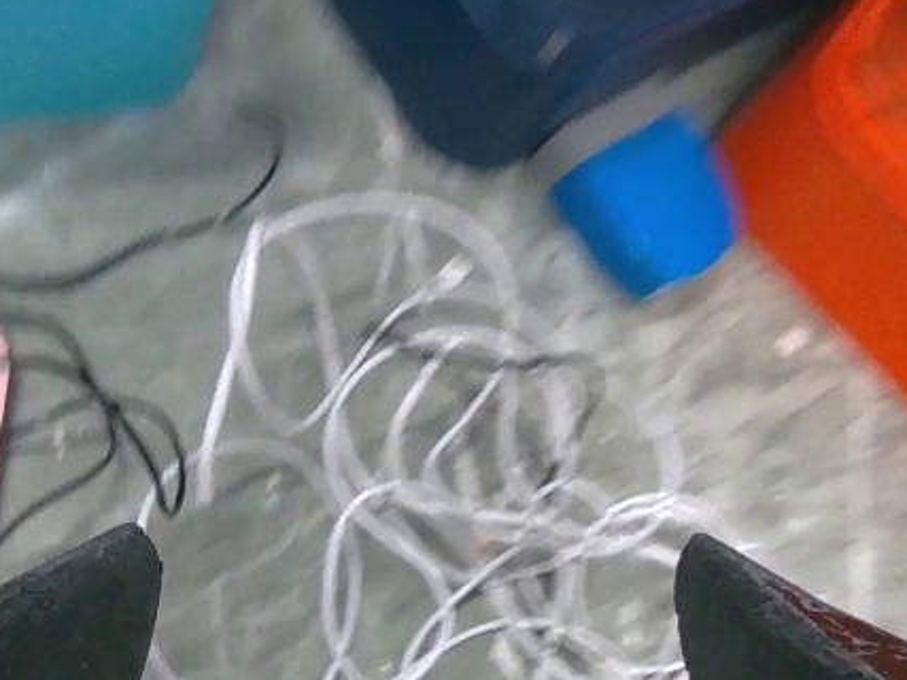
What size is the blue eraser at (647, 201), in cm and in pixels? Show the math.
Actual size ≈ 4.1 cm
Opposite edges: (616, 143), (690, 280)
Apparent size = √((690 - 616)² + (280 - 143)²) = 156 px
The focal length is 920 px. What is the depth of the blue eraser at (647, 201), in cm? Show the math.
Distance = focal length · actual size / apparent size = 920 · 4.1 / 156 = 24.2 cm
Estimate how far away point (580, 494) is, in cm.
24.2
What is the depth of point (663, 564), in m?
0.247
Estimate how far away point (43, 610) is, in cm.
10.8
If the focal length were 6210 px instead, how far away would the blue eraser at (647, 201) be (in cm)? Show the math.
Distance = focal length · actual size / apparent size = 6210 · 4.1 / 156 = 163.2 cm
